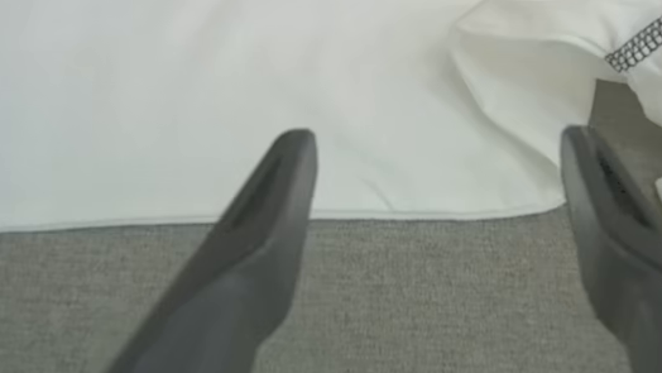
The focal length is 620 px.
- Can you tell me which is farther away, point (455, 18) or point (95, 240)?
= point (455, 18)
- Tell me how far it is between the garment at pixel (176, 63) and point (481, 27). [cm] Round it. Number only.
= 11
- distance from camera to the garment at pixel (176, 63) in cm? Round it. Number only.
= 22
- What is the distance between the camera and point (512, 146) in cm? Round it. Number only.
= 22
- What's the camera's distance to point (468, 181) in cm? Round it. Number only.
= 21
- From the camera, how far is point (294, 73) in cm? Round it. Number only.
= 22
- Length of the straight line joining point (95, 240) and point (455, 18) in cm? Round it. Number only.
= 15
